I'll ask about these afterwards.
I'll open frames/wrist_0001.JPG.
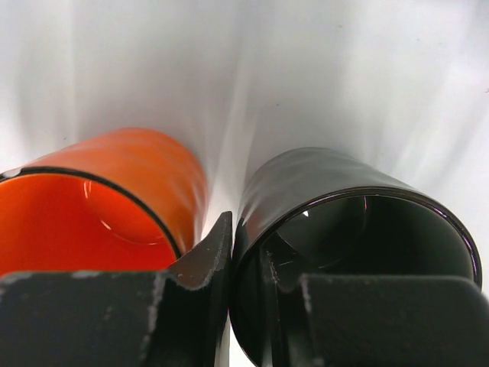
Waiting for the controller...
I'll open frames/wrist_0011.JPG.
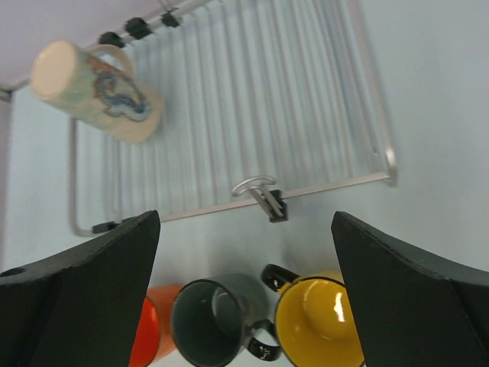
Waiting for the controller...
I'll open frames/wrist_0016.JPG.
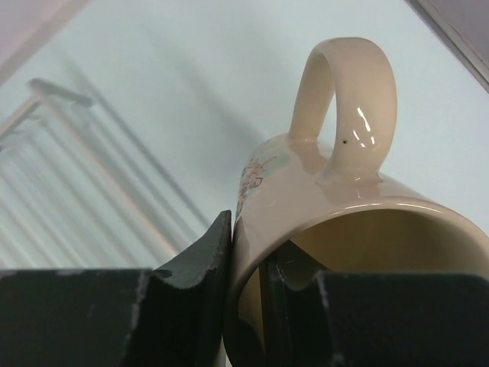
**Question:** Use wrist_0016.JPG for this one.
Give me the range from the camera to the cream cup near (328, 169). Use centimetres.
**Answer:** 10.3 cm.

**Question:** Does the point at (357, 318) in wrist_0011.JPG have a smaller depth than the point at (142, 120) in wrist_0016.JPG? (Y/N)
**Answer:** Y.

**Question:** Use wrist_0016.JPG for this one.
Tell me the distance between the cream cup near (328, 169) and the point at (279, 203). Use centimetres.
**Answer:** 2.1 cm.

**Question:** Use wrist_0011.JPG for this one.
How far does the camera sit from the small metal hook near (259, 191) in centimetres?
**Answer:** 29.2 cm.

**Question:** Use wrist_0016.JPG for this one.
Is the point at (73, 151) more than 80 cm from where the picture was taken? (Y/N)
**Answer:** N.

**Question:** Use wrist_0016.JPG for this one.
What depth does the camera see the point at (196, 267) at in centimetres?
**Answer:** 8.1 cm.

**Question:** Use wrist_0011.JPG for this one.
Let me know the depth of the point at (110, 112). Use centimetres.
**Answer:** 37.4 cm.

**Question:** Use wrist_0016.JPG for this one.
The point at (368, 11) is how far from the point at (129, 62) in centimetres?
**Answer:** 27.5 cm.

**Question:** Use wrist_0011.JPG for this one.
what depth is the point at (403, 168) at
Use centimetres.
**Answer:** 33.1 cm.

